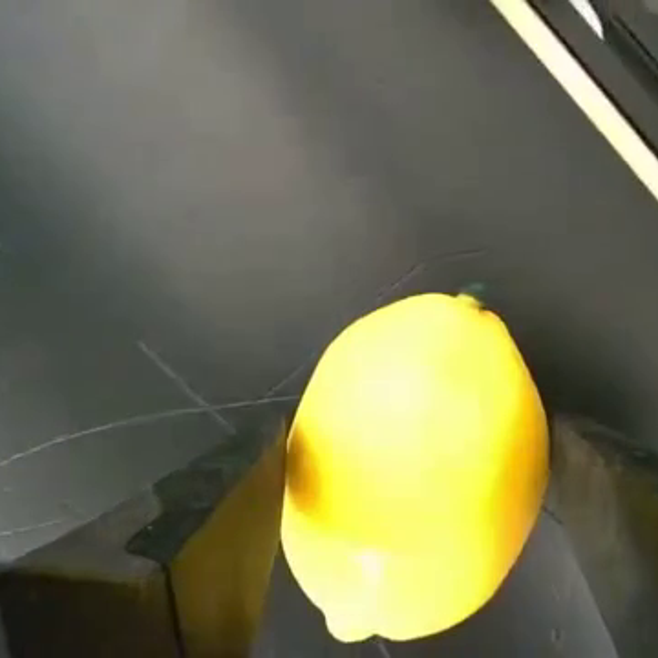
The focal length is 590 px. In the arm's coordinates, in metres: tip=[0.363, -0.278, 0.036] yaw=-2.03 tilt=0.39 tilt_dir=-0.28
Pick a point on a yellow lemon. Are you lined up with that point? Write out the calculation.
Yellow lemon: pixel (417, 457)
Going straight down, the gripper lands at: (421, 438)
Offset right in the image ≈ 0.000 m
Offset up in the image ≈ -0.001 m
Image right, in the arm's axes = (cos(yaw), sin(yaw)) = (cos(-2.03), sin(-2.03)) = (-0.443, -0.896)
Image up, in the arm's axes = (-sin(yaw), cos(yaw)) = (0.896, -0.443)
Move = offset right × image right + offset up × image up = 0.000 × (-0.443, -0.896) + (-0.001) × (0.896, -0.443) = (-0.001, 0.000) m
Target = tip + move = (0.363, -0.278) + (-0.001, 0.000) = (0.362, -0.278) m
Length of the move = √((-0.001)² + 0.000²) = 0.001 m
Lined up (within 0.02 m)? 0.001 < 0.02, so yes
